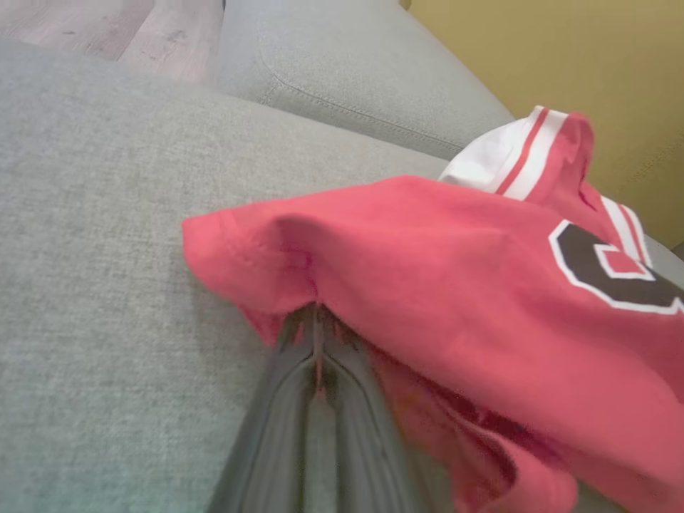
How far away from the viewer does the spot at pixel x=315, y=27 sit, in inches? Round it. approx. 20 inches
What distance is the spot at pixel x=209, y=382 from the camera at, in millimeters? approx. 98 millimeters
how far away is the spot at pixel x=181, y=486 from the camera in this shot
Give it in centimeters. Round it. approx. 8 centimeters
